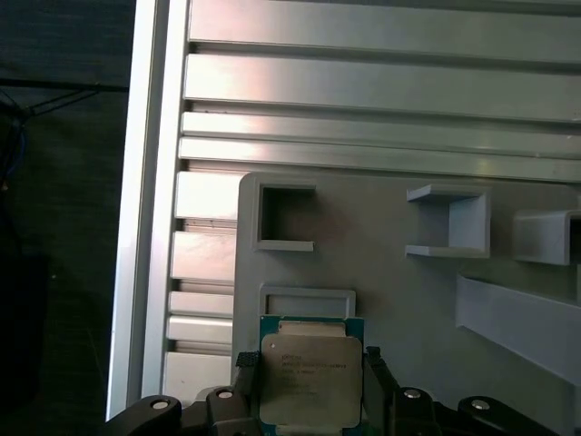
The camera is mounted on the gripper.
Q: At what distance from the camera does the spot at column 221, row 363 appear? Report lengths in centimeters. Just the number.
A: 23.5
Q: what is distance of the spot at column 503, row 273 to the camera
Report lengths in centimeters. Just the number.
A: 22.8
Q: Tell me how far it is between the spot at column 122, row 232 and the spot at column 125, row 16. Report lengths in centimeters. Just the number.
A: 118.9
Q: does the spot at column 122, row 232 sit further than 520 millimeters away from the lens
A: no
